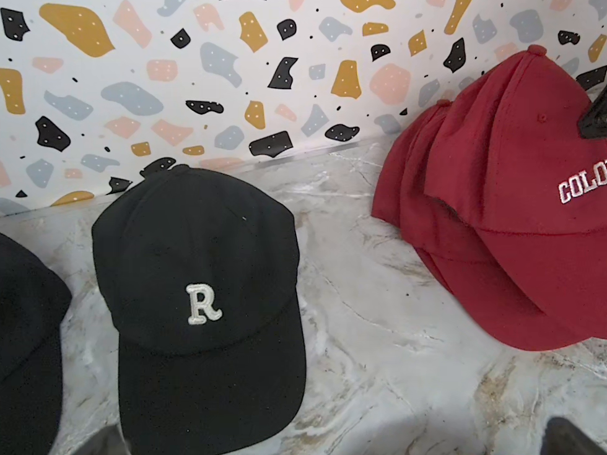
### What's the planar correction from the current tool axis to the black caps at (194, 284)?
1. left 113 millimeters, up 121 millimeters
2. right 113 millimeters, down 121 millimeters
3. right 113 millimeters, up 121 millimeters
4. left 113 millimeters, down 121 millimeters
4

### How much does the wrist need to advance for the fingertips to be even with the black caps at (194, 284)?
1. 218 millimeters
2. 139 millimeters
1

